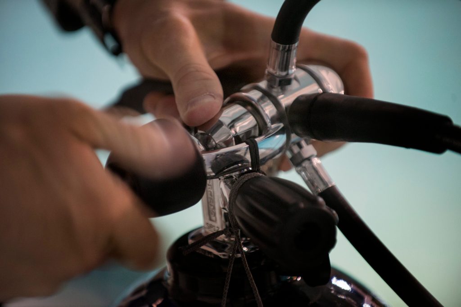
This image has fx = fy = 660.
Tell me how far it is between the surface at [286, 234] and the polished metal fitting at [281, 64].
approximately 5.2 inches
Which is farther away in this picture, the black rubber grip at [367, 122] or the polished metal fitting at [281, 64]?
the polished metal fitting
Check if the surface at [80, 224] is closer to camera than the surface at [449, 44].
yes
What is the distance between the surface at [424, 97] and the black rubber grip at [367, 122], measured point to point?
approximately 10.3 inches
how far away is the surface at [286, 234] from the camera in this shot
approximately 11.5 inches
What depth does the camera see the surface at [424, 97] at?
approximately 22.4 inches
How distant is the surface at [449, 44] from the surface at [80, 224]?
approximately 16.1 inches
